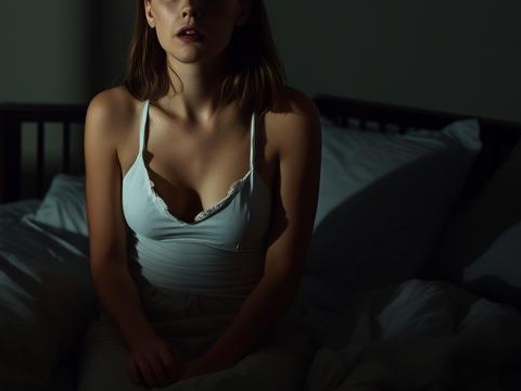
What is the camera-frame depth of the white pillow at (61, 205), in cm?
152.3
